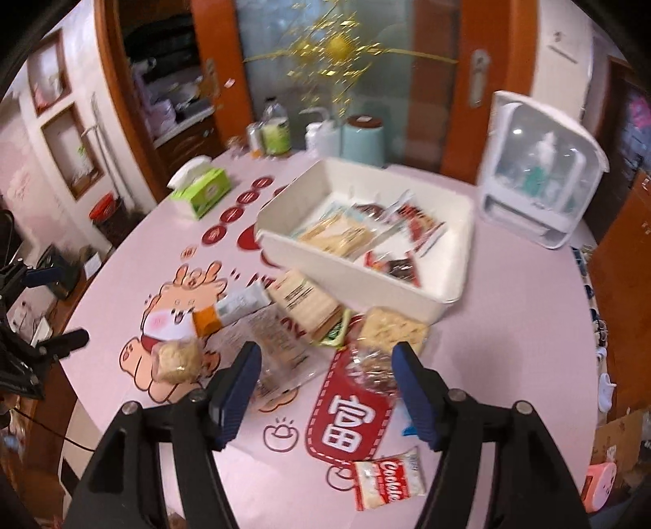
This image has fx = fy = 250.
Q: Tell me if the point at (268, 407) is nearer to the camera than 6 inches. Return JSON.
A: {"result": false}
Q: Checking: how far is the point at (268, 407) from the point at (198, 194)? [inches] Return JSON.
A: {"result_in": 18.4}
Q: Now determine: the point at (385, 180) or the point at (411, 436), which is farther from the camera? Return JSON.
A: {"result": "point at (385, 180)"}
Q: which one closer to camera, the point at (198, 194) or the point at (261, 323)? Return JSON.
A: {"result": "point at (261, 323)"}
Q: Which is at a greater distance from the camera, the point at (197, 345) or the point at (219, 170)? Return JSON.
A: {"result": "point at (219, 170)"}
Q: Give the 3D distance separating the point at (197, 345) and the point at (411, 436). [inches] Return JSON.
A: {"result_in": 12.4}
